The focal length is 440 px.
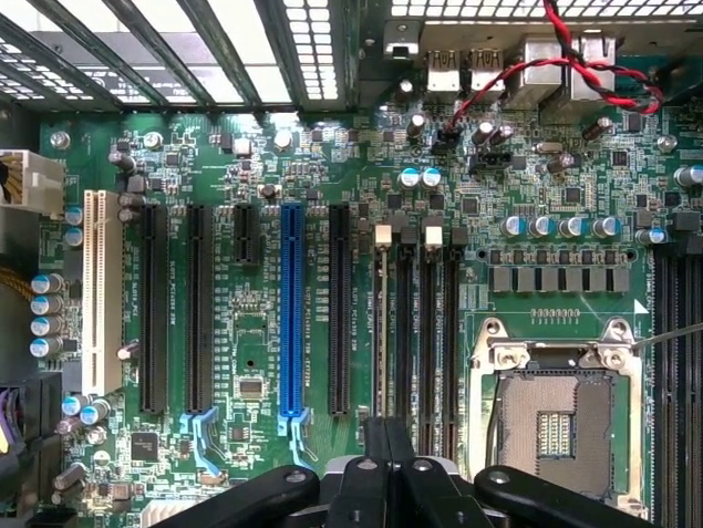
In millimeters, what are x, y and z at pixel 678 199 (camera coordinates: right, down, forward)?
(145, -29, 192)

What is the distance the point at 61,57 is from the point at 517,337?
207 mm

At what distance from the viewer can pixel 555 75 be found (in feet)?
0.546

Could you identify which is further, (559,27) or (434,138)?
(434,138)

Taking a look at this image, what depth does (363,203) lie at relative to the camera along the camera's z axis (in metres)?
0.194

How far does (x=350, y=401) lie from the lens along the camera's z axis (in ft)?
0.632

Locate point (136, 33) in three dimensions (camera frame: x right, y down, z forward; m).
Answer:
(-0.066, -0.070, 0.132)

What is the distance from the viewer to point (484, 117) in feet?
0.637

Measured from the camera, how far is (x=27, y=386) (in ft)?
0.569

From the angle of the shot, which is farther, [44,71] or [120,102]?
[120,102]

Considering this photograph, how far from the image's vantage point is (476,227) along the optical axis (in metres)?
0.194

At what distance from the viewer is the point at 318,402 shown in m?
0.193

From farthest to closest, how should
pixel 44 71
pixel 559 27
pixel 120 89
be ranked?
pixel 120 89 > pixel 44 71 > pixel 559 27

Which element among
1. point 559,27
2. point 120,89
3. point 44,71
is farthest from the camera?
point 120,89

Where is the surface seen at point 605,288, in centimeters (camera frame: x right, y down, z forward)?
(10.9, 1.0, 18.6)

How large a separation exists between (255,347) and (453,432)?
0.095m

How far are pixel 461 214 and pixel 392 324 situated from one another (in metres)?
0.058

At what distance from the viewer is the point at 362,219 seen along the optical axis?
19.4 cm

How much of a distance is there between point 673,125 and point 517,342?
120 millimetres

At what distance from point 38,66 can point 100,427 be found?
14.8 cm

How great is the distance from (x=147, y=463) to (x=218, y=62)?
0.560ft

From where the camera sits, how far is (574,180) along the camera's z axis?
0.194m
